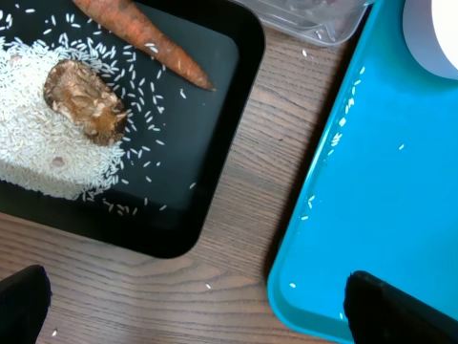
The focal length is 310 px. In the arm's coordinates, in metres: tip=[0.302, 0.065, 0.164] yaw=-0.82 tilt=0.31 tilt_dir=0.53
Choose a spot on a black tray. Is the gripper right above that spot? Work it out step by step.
Black tray: pixel (213, 27)
Spot straight below the gripper: (182, 182)
Offset right in the picture ≈ 0.023 m
Offset up in the picture ≈ 0.123 m
Picture right, in the arm's axes = (cos(yaw), sin(yaw)) = (cos(-0.82), sin(-0.82)) = (0.682, -0.731)
Picture up, in the arm's axes = (-sin(yaw), cos(yaw)) = (0.731, 0.682)
Move = offset right × picture right + offset up × picture up = 0.023 × (0.682, -0.731) + 0.123 × (0.731, 0.682) = (0.106, 0.067) m
New position = tip + move = (0.302, 0.065) + (0.106, 0.067) = (0.408, 0.132) m
Distance to move = √(0.106² + 0.067²) = 0.125 m
Lined up (within 0.02 m)? 0.125 ≥ 0.02, so no
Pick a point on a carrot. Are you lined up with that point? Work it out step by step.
Carrot: pixel (117, 14)
Spot straight below the gripper: (182, 182)
Offset right in the picture ≈ -0.046 m
Offset up in the picture ≈ 0.124 m
Picture right, in the arm's axes = (cos(yaw), sin(yaw)) = (cos(-0.82), sin(-0.82)) = (0.682, -0.731)
Picture up, in the arm's axes = (-sin(yaw), cos(yaw)) = (0.731, 0.682)
Move = offset right × picture right + offset up × picture up = -0.046 × (0.682, -0.731) + 0.124 × (0.731, 0.682) = (0.059, 0.118) m
New position = tip + move = (0.302, 0.065) + (0.059, 0.118) = (0.361, 0.183) m
Distance to move = √(0.059² + 0.118²) = 0.132 m
Lined up (within 0.02 m)? 0.132 ≥ 0.02, so no
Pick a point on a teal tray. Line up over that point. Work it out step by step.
Teal tray: pixel (398, 215)
Spot straight below the gripper: (182, 182)
Offset right in the picture ≈ 0.197 m
Offset up in the picture ≈ -0.031 m
Picture right, in the arm's axes = (cos(yaw), sin(yaw)) = (cos(-0.82), sin(-0.82)) = (0.682, -0.731)
Picture up, in the arm's axes = (-sin(yaw), cos(yaw)) = (0.731, 0.682)
Move = offset right × picture right + offset up × picture up = 0.197 × (0.682, -0.731) + (-0.031) × (0.731, 0.682) = (0.112, -0.165) m
New position = tip + move = (0.302, 0.065) + (0.112, -0.165) = (0.414, -0.100) m
Distance to move = √(0.112² + (-0.165)²) = 0.199 m
Lined up before moving (within 0.02 m)? 0.199 ≥ 0.02, so no
